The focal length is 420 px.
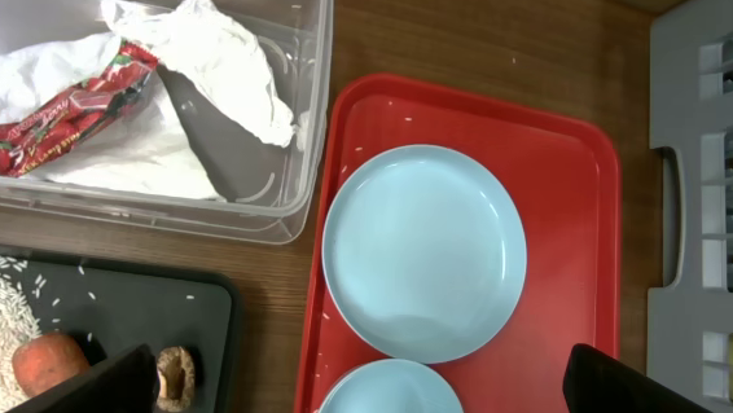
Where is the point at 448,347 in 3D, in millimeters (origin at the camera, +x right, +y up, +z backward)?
(69, -120, -353)

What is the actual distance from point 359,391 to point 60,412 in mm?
295

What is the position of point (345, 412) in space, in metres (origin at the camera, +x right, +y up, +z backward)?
(-0.017, -0.164, -0.329)

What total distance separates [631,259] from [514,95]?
210 mm

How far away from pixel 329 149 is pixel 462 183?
12.6 centimetres

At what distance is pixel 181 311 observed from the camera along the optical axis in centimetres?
31.9

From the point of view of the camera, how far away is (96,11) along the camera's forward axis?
0.336 metres

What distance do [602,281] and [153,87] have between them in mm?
441

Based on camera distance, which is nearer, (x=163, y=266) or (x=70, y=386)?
(x=70, y=386)

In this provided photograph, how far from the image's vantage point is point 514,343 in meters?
0.383

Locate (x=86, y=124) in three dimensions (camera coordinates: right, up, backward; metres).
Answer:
(-0.187, 0.054, -0.279)

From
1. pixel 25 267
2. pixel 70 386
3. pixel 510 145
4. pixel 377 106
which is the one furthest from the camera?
pixel 510 145

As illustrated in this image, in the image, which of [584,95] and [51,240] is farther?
[584,95]

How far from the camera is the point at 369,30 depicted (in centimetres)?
40.1

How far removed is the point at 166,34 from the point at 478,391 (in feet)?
1.288

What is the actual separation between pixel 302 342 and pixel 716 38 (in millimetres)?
477

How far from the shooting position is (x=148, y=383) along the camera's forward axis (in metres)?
0.091

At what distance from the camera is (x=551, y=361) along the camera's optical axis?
390mm

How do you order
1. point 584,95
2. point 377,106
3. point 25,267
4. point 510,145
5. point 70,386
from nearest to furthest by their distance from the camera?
point 70,386
point 25,267
point 377,106
point 510,145
point 584,95

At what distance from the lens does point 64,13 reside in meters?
0.330

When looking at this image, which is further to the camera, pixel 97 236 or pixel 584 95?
pixel 584 95

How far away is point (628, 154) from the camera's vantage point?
455mm

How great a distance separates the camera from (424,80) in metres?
0.406
